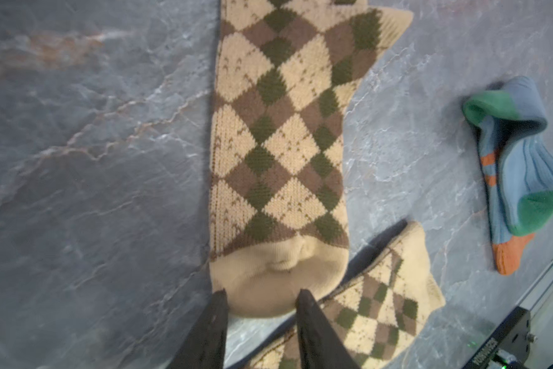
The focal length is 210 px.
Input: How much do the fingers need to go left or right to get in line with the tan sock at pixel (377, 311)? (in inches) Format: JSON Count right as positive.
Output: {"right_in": 3.1}
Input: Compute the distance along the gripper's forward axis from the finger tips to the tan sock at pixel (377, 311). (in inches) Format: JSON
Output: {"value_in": 1.0}
